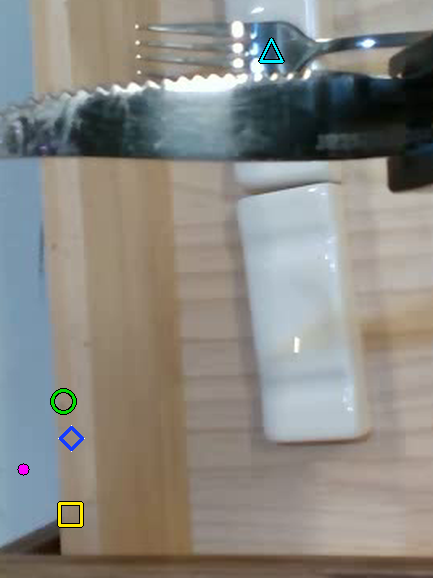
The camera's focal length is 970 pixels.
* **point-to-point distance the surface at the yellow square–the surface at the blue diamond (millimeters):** 27
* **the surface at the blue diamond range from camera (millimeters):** 352
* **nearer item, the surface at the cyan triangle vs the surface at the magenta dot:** surface at the cyan triangle
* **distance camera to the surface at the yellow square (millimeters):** 352
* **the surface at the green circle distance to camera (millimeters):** 353
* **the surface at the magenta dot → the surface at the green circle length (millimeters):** 151
